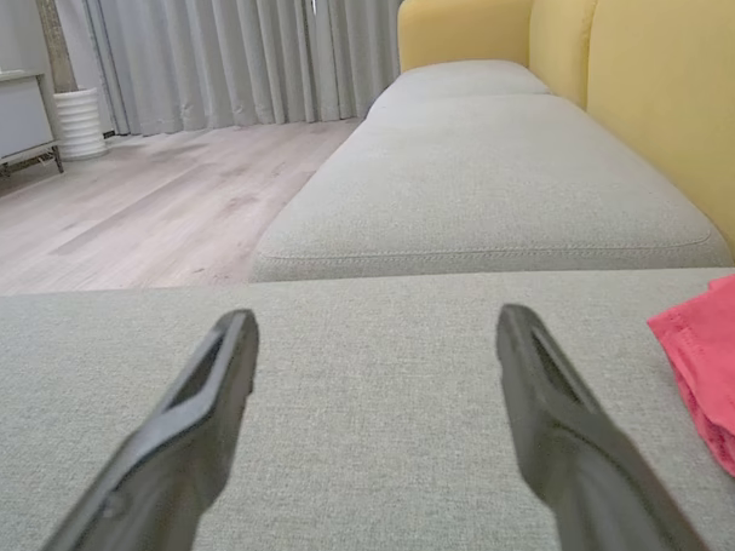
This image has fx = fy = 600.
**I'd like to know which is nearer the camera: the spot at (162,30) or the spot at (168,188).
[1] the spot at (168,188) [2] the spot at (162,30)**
[1] the spot at (168,188)

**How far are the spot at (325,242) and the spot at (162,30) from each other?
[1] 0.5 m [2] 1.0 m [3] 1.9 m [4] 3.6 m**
[4] 3.6 m

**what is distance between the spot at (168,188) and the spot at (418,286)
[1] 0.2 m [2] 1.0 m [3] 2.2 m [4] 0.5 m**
[3] 2.2 m

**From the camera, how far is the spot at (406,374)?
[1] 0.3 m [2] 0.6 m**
[1] 0.3 m

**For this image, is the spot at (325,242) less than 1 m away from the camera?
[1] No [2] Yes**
[2] Yes

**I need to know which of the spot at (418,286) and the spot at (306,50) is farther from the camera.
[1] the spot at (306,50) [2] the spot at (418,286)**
[1] the spot at (306,50)

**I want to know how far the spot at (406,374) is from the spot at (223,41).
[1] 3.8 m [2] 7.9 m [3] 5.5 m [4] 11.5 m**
[1] 3.8 m

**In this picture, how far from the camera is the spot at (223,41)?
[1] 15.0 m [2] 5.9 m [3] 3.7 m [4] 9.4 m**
[3] 3.7 m

